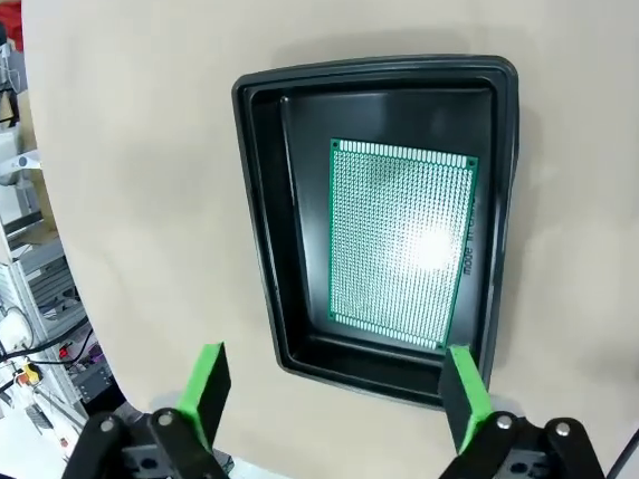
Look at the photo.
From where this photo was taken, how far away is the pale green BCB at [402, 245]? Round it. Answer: It's about 22cm away.
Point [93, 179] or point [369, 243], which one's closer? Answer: Point [369, 243] is closer.
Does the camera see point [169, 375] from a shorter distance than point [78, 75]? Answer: nope
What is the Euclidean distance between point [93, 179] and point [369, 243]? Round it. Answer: About 27cm.
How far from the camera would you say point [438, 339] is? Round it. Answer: I'd say 23cm.
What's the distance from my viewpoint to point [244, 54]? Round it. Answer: It's about 22cm away.
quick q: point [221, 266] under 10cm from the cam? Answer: nope
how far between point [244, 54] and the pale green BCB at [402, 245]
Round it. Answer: roughly 15cm
